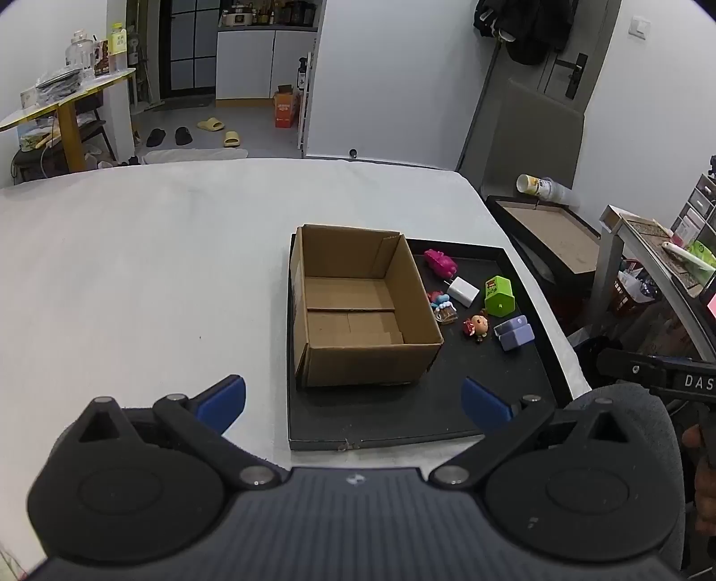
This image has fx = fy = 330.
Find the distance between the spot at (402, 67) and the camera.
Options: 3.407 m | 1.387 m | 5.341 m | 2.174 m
1.387 m
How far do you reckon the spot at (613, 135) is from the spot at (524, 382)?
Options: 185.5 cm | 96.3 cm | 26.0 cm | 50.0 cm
96.3 cm
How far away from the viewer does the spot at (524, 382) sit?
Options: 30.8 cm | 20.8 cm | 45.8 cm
45.8 cm
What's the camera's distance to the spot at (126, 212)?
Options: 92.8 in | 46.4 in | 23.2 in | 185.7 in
23.2 in
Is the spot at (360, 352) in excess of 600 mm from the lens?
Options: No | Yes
No
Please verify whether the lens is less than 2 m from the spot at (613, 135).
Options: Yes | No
Yes
